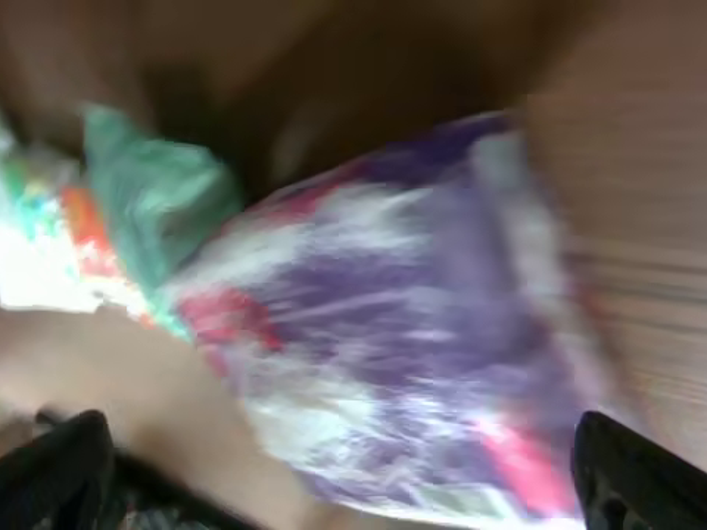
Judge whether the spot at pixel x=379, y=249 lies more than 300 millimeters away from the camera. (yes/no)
No.
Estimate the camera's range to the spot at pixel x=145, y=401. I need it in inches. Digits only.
16
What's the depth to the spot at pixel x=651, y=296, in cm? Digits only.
14
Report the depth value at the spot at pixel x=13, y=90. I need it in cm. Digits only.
26
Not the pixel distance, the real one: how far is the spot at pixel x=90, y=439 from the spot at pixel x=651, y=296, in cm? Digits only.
15
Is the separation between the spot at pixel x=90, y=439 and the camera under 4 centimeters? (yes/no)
No.
